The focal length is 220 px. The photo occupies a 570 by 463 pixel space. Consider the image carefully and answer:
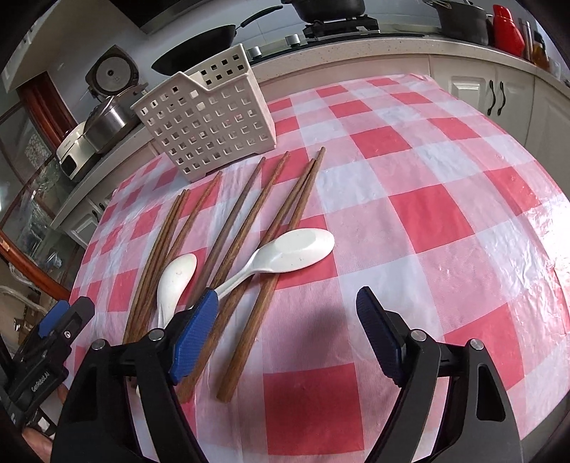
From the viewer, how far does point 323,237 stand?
0.499ft

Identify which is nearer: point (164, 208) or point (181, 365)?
point (181, 365)

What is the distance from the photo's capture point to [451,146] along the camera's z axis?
0.176 metres

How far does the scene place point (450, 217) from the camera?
13.5 centimetres

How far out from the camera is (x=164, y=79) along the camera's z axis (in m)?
0.738

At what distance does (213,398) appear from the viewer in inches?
4.52

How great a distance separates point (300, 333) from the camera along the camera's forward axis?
5.04 inches

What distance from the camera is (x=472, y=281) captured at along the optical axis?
10.3 cm

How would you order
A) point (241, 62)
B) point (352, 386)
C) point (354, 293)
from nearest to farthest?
point (352, 386), point (354, 293), point (241, 62)

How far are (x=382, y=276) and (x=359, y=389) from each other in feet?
0.238

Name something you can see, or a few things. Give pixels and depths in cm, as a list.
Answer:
- small white spoon (175,281): 17.2 cm
- cream perforated utensil basket (210,118): 22.7 cm
- red-and-white checked tablecloth (428,214): 14.5 cm
- larger white spoon (296,249): 14.6 cm

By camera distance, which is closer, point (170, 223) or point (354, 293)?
point (354, 293)

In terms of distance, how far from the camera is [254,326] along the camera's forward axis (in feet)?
0.442

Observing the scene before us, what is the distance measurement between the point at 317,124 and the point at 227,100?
13.1 centimetres

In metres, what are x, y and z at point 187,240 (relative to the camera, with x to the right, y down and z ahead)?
(-0.107, 0.006, 0.220)

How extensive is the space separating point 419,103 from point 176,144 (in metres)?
0.360

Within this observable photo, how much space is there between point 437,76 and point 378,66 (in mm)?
184

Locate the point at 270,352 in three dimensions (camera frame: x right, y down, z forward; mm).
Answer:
(-10, 74, 126)
